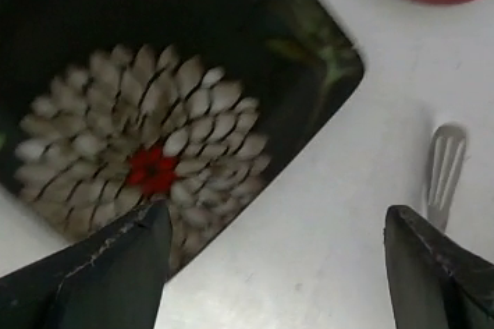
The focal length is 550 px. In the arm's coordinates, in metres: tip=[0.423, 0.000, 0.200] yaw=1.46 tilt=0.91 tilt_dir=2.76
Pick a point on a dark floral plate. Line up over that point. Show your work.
Dark floral plate: at (120, 50)
Spot straight below the gripper: (190, 177)
Offset right in the image ≈ -0.039 m
Offset up in the image ≈ 0.071 m
Image right, in the arm's axes = (cos(yaw), sin(yaw)) = (cos(1.46), sin(1.46)) = (0.111, 0.994)
Image up, in the arm's axes = (-sin(yaw), cos(yaw)) = (-0.994, 0.111)
Move = offset right × image right + offset up × image up = -0.039 × (0.111, 0.994) + 0.071 × (-0.994, 0.111) = (-0.075, -0.031) m
New position = tip + move = (0.423, 0.000) + (-0.075, -0.031) = (0.348, -0.031) m
Distance to move = √((-0.075)² + (-0.031)²) = 0.081 m
Already lined up (within 0.02 m)? 0.081 ≥ 0.02, so no
